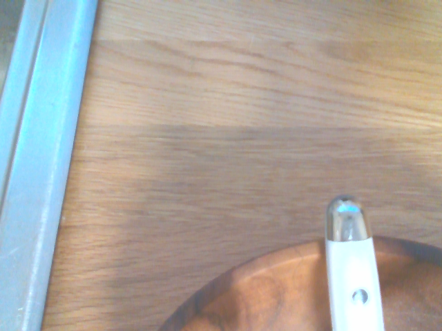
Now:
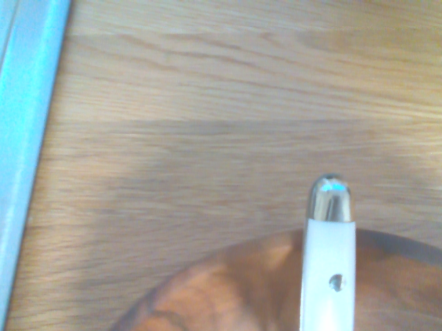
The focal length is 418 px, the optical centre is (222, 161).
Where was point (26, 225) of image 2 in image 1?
[60, 225]
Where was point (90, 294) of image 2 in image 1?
[123, 292]
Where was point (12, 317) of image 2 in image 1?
[48, 313]
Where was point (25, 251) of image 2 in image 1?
[59, 250]
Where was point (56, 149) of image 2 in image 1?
[87, 152]
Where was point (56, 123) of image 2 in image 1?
[86, 125]
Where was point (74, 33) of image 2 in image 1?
[101, 38]
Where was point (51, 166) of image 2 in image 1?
[82, 167]
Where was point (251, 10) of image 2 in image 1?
[275, 19]
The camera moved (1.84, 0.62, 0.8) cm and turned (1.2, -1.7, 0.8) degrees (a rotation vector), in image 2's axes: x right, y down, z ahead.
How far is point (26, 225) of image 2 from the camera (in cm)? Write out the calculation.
Same point in image 1: (60, 225)
Lens distortion: small
With the camera's turn undone = (60, 225) rotated by (-1.2, 1.7, -0.8) degrees = (75, 235)
Disparity in x = 75 - 26 = 49 px
Pixels from centre = 75 - 222 = -147 px
Depth = (focal length * move right - pixels from centre * move ahead) / disparity = (418 * 1.84 - (-147) * 0.8) / 49 = (769.12 - (-117.6)) / 49 = 886.72 / 49 = 18.1 cm
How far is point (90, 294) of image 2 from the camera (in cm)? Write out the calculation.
Same point in image 1: (123, 292)
Lens distortion: small
With the camera's turn undone = (123, 292) rotated by (-1.2, 1.7, -0.8) degrees = (137, 302)
Disparity in x = 137 - 90 = 47 px
Pixels from centre = 137 - 222 = -85 px
Depth = (focal length * move right - pixels from centre * move ahead) / disparity = (418 * 1.84 - (-85) * 0.8) / 47 = (769.12 - (-68)) / 47 = 837.12 / 47 = 17.8 cm
